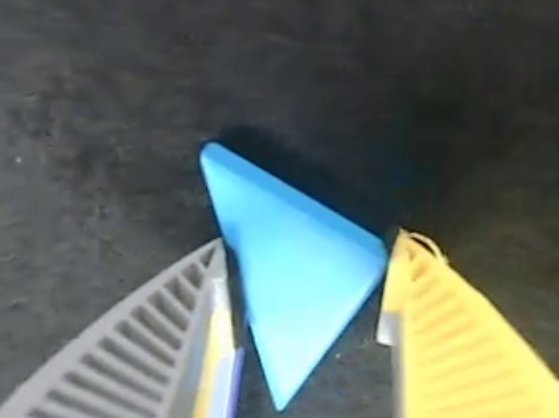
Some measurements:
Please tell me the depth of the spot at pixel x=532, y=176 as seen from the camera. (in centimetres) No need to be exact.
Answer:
10 cm from the camera.
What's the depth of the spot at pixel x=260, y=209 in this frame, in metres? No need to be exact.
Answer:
Close to 0.11 m.
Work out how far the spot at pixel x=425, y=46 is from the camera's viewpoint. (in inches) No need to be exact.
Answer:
The spot at pixel x=425, y=46 sits about 4 in away.
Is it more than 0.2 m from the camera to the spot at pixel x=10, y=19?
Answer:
no
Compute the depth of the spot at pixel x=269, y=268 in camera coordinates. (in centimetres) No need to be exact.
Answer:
I'd say 11 cm.
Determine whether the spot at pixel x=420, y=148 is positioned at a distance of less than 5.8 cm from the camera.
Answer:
no
